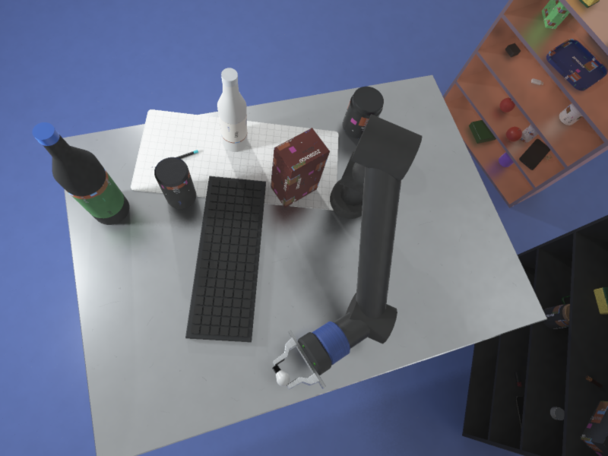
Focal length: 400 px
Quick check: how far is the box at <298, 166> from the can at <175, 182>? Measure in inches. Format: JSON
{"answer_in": 9.5}
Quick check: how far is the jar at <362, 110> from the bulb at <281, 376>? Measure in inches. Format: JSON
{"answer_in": 23.3}
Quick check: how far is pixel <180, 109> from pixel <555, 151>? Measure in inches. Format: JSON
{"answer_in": 63.7}
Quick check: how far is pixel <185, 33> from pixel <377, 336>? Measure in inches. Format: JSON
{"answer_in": 75.2}
